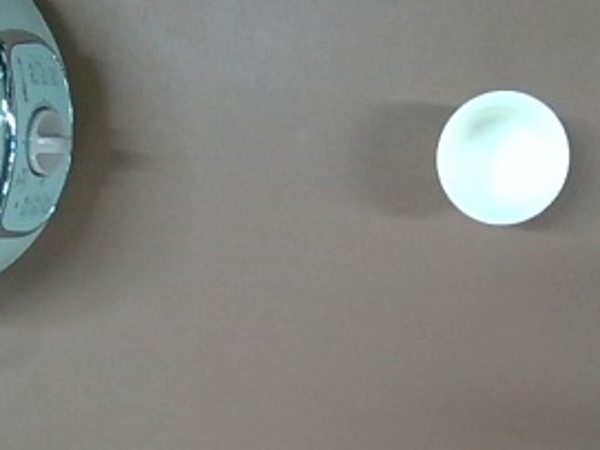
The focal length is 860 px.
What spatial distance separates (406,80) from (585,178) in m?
0.139

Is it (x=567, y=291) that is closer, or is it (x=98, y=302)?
(x=567, y=291)

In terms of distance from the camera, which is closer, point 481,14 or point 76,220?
point 481,14

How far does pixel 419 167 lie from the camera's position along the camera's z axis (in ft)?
1.948

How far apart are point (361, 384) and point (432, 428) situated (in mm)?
61

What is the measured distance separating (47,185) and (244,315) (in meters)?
0.161

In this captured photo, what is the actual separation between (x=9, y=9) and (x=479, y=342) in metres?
0.369

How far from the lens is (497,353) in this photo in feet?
1.964

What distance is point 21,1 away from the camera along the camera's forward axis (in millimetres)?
567

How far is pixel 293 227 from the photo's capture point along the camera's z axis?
0.610 metres

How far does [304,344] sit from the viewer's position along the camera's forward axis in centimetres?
61.8

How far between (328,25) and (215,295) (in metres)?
0.202

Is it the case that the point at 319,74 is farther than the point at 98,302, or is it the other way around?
the point at 98,302

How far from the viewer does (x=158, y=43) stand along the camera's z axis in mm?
610

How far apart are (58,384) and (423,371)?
0.891 ft

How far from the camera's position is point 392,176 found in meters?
0.597

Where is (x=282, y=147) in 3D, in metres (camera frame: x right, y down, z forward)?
(-0.011, -0.052, 0.606)

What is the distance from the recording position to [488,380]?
601mm

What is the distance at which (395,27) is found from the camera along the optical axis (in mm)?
587

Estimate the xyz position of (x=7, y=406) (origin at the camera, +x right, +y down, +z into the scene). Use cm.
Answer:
(-21.9, 13.8, 65.5)

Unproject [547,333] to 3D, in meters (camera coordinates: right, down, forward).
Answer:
(0.176, 0.077, 0.592)
